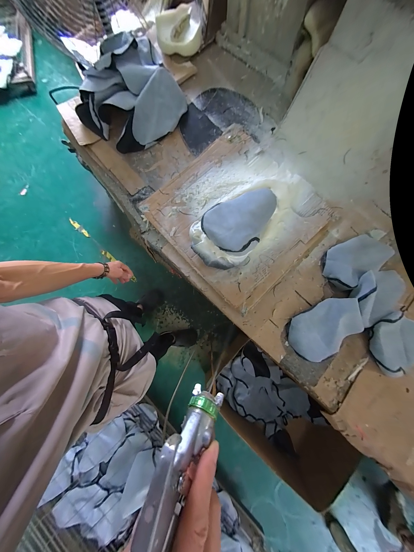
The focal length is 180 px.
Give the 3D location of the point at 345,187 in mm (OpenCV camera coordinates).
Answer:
(579, -368, 745)

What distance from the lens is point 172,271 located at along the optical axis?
1333 mm

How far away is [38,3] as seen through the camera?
67.0 centimetres

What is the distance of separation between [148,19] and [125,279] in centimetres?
162.9

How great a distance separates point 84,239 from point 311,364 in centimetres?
175.2

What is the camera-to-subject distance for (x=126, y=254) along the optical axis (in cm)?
146.0

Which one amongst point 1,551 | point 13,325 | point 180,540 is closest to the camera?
point 180,540

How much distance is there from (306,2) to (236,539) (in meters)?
2.263

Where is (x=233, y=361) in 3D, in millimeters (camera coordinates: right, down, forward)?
(180, 574, 1201)

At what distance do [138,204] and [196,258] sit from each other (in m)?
0.329

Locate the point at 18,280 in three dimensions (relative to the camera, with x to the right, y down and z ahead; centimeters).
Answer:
(-37.6, 1.0, 35.5)

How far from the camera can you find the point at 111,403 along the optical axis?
1.291ft

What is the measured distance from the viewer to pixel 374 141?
63.6 cm

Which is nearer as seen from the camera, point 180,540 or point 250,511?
point 180,540

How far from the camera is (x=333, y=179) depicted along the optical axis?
74.8 cm

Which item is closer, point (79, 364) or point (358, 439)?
point (79, 364)

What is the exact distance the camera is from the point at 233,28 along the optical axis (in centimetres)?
75.8

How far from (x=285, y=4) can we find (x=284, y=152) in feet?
1.510

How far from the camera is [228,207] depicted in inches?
22.58

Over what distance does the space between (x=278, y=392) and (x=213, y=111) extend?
5.291 ft

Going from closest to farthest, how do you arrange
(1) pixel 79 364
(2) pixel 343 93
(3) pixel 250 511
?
1. (1) pixel 79 364
2. (2) pixel 343 93
3. (3) pixel 250 511

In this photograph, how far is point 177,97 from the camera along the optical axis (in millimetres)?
728

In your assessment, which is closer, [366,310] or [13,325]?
[13,325]
